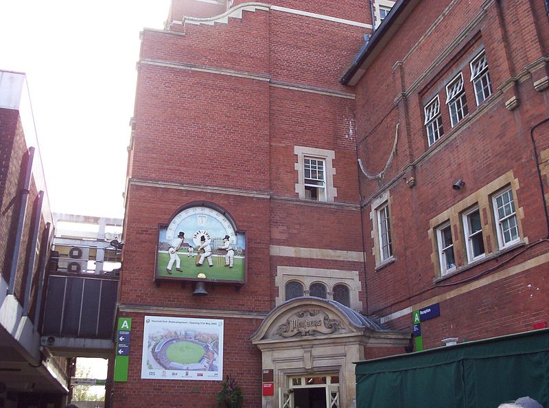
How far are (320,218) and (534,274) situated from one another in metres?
8.31

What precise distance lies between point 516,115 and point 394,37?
7.07 metres

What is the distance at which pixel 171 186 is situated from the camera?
701 inches

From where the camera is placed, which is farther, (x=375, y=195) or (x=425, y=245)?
(x=375, y=195)

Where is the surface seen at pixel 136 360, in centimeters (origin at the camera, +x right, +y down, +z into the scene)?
(-367, 416, 1578)

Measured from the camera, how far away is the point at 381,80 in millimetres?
19406

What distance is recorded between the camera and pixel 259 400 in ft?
53.7

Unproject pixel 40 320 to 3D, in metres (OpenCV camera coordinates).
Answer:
(-7.25, 3.60, 18.41)

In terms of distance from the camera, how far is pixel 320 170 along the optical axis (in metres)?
20.0

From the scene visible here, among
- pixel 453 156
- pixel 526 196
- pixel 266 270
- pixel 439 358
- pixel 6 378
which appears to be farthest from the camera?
pixel 6 378

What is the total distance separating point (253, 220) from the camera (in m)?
18.2

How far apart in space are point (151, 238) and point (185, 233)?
0.99m

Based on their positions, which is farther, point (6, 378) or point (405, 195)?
point (6, 378)

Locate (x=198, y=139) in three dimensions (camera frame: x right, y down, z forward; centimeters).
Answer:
(-238, -201, 1867)

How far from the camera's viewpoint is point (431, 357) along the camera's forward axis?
376 inches

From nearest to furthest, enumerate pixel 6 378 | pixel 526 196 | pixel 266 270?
pixel 526 196 < pixel 266 270 < pixel 6 378

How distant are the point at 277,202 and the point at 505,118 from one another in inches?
312

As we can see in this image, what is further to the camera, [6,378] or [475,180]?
[6,378]

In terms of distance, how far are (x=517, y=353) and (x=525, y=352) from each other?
0.12 metres

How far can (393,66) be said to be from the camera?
1833cm

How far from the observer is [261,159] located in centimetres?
1905

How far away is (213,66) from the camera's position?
1970 cm

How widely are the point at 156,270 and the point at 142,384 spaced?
3.02 metres
